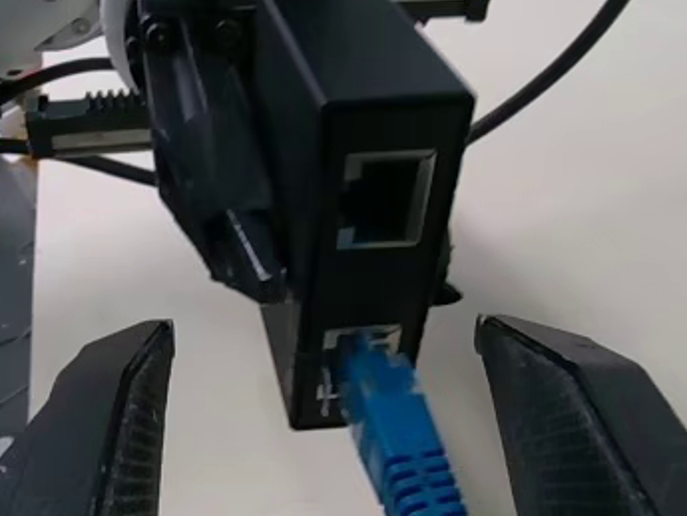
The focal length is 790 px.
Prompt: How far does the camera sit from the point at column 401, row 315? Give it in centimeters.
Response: Seen from the camera, the point at column 401, row 315 lies at a depth of 11.3 centimeters.

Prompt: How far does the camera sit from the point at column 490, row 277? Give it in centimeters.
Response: Seen from the camera, the point at column 490, row 277 lies at a depth of 28.8 centimeters.

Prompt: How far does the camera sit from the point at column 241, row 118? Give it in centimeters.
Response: Seen from the camera, the point at column 241, row 118 lies at a depth of 12.3 centimeters.

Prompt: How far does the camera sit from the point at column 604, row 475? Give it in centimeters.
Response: Seen from the camera, the point at column 604, row 475 lies at a depth of 7.1 centimeters.

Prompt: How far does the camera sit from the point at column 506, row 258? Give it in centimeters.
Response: Seen from the camera, the point at column 506, row 258 lies at a depth of 29.5 centimeters.

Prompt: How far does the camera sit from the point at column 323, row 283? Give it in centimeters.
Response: Seen from the camera, the point at column 323, row 283 lies at a depth of 10.7 centimeters.

